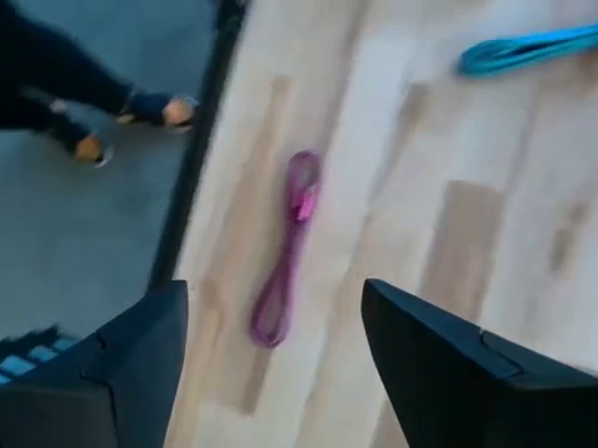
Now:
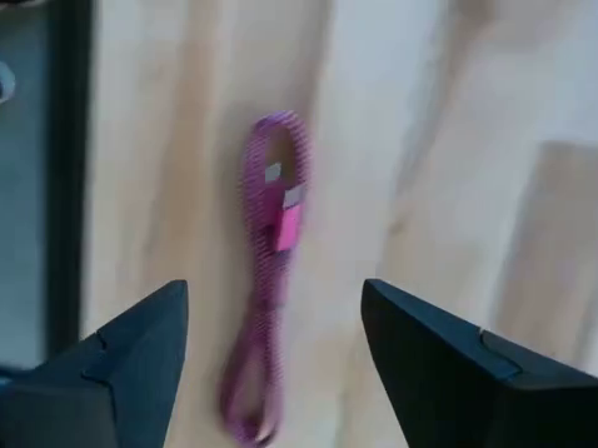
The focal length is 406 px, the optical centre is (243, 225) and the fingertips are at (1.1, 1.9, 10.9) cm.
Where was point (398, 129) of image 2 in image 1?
[372, 167]
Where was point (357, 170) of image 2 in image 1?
[349, 183]
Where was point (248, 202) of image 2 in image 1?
[286, 194]
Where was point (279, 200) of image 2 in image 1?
[303, 192]
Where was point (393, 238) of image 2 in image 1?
[367, 225]
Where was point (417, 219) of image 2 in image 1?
[379, 218]
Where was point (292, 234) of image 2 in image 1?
[308, 211]
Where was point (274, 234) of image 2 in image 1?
[298, 210]
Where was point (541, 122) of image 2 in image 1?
[450, 168]
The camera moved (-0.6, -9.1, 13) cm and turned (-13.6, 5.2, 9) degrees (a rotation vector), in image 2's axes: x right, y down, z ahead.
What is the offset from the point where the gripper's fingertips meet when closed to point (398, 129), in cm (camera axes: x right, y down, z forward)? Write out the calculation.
Same point in image 1: (372, 167)
Lens distortion: small
Without the rotation = (372, 167) rotated by (13.6, -5.2, -9) degrees = (321, 48)
Shift in y = 48 - 129 = -81 px
Pixels from centre = 48 - 225 = -177 px
Depth = (focal length * move down - pixels from centre * move ahead) / shift = (406 * (-9.1) - (-177) * 13) / (-81) = (-3694.6 - (-2301)) / (-81) = -1393.6 / (-81) = 17.2 cm
Right of the camera = (x - centre x) * depth / focal length = (398 - 243) * 17.2 / 406 = 6.6 cm
Down from the camera = (y - centre y) * depth / focal length = (129 - 225) * 17.2 / 406 = -4.1 cm
From the fingertips = (right, down, depth) - fingertips = (6.6, -4.1, 17.2) - (1.1, 1.9, 10.9) = (5.5, -6.0, 6.3) cm
Would closing now pinch that exact spot? no
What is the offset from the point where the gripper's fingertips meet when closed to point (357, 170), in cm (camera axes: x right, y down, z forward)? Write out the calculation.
Same point in image 1: (349, 183)
Lens distortion: small
Without the rotation = (349, 183) rotated by (13.6, -5.2, -9) degrees = (300, 69)
Shift in y = 69 - 170 = -101 px
Pixels from centre = 69 - 225 = -156 px
Depth = (focal length * move down - pixels from centre * move ahead) / shift = (406 * (-9.1) - (-156) * 13) / (-101) = (-3694.6 - (-2028)) / (-101) = -1666.6 / (-101) = 16.5 cm
Right of the camera = (x - centre x) * depth / focal length = (357 - 243) * 16.5 / 406 = 4.6 cm
Down from the camera = (y - centre y) * depth / focal length = (170 - 225) * 16.5 / 406 = -2.2 cm
From the fingertips = (right, down, depth) - fingertips = (4.6, -2.2, 16.5) - (1.1, 1.9, 10.9) = (3.5, -4.1, 5.6) cm
Would closing now pinch that exact spot? no
